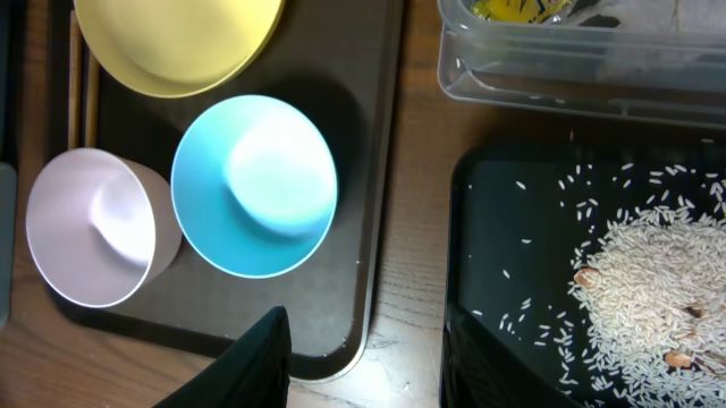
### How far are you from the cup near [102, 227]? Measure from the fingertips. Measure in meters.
~0.323 m

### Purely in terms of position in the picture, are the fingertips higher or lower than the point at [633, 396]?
higher

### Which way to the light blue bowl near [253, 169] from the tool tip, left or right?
left

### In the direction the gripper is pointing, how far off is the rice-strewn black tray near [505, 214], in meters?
~0.153 m

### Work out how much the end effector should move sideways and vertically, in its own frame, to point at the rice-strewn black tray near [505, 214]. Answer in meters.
0.098 m to the right and 0.040 m down

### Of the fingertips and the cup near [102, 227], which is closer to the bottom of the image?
the fingertips

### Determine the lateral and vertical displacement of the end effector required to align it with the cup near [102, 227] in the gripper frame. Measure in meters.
0.229 m to the left and 0.083 m down

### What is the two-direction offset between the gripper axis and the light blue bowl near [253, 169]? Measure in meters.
0.084 m to the left and 0.025 m down

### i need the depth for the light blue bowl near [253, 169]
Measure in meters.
~0.287 m

